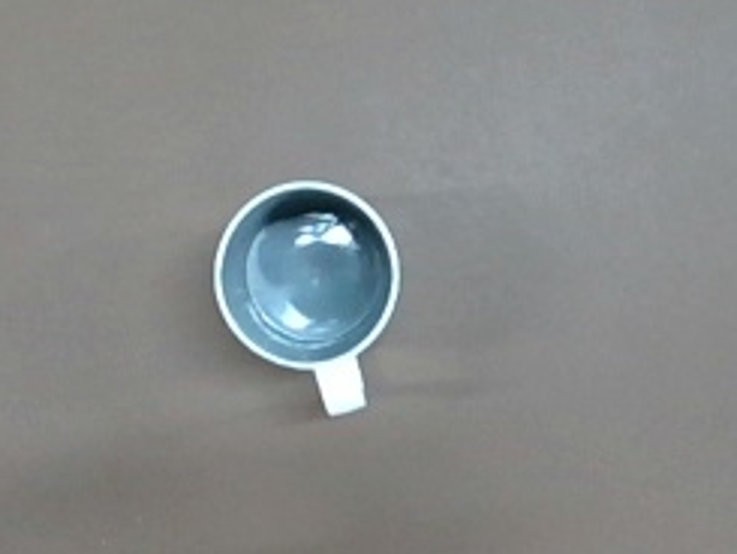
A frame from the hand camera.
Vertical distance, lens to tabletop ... 0.613 meters.
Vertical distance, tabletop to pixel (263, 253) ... 0.039 meters.
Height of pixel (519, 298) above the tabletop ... 0.000 meters.
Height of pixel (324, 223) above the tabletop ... 0.036 meters.
